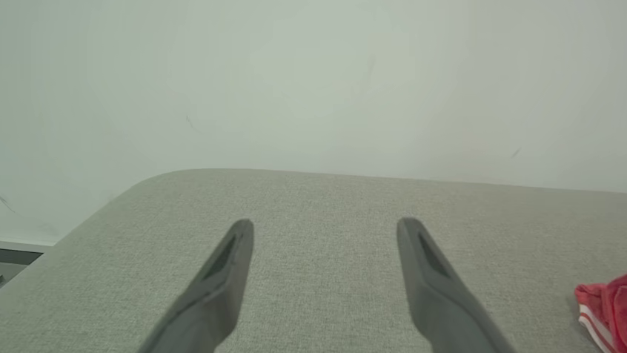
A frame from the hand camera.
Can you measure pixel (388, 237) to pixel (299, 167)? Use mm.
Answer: Best guess: 373 mm.
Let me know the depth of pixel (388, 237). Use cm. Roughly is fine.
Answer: Roughly 34 cm from the viewpoint.
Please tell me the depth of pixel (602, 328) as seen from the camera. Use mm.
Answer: Roughly 225 mm.
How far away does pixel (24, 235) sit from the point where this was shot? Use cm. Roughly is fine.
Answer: Depth: 83 cm.
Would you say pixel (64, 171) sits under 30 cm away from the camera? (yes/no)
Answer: no
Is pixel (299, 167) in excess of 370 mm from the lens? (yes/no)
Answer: yes
